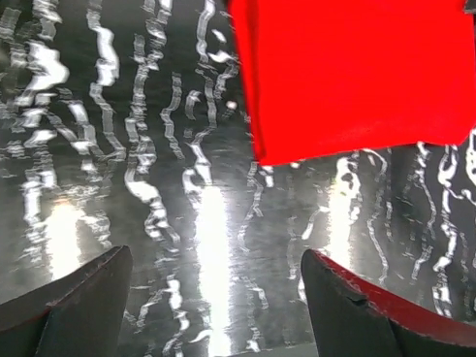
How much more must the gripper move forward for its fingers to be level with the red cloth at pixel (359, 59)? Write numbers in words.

twenty-eight centimetres

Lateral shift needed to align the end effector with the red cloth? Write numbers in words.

right by fourteen centimetres

